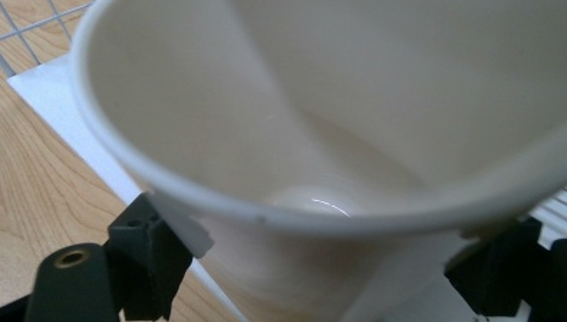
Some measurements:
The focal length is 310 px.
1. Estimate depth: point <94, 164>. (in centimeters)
15.4cm
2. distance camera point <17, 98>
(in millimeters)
202mm
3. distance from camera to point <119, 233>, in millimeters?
67mm
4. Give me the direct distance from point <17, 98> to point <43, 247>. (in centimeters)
11.9cm
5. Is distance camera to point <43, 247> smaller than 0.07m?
No
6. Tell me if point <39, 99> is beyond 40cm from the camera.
No
